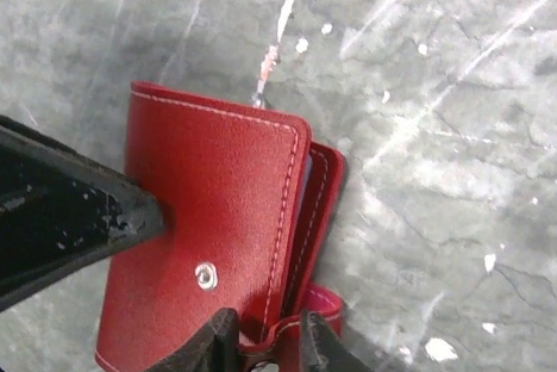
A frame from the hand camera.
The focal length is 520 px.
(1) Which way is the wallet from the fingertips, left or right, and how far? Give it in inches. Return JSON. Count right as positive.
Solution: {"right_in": -0.5}
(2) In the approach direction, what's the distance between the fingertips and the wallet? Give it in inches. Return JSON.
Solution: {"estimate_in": 1.4}
